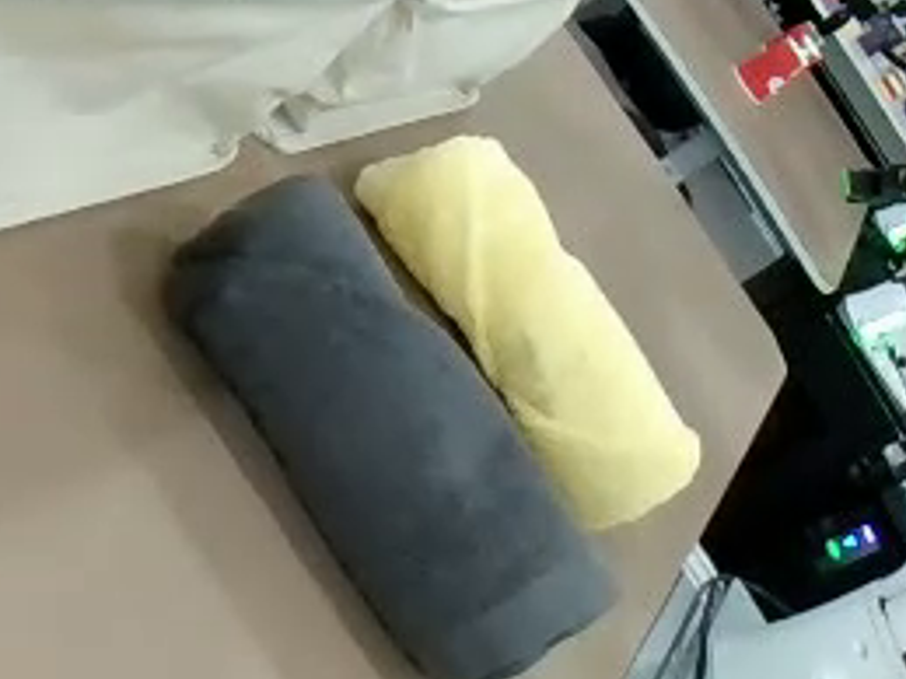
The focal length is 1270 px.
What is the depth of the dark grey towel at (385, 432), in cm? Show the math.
Actual span ~ 20.5 cm
Edge pixels: (235, 207), (537, 658)
Span in the image = sqrt((537 - 235)**2 + (658 - 207)**2) = 543 px
Distance from the camera = focal length * actual span / span in the image = 1270 * 20.5 / 543 = 47.9 cm
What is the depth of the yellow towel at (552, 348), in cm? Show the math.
Actual span ~ 21.5 cm
Edge pixels: (417, 152), (659, 503)
Span in the image = sqrt((659 - 417)**2 + (503 - 152)**2) = 426 px
Distance from the camera = focal length * actual span / span in the image = 1270 * 21.5 / 426 = 64.1 cm
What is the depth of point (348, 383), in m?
0.467
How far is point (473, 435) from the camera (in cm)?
48.2
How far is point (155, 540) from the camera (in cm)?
44.1
